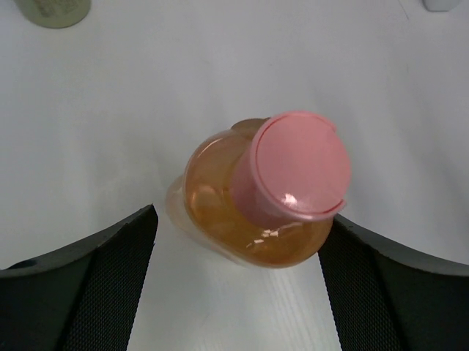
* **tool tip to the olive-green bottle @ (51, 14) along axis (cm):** 21.3
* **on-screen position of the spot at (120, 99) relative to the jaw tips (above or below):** above
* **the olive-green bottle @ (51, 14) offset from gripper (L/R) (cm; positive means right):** -17.5
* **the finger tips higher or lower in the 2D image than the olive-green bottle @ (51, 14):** lower
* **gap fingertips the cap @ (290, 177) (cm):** 7.3
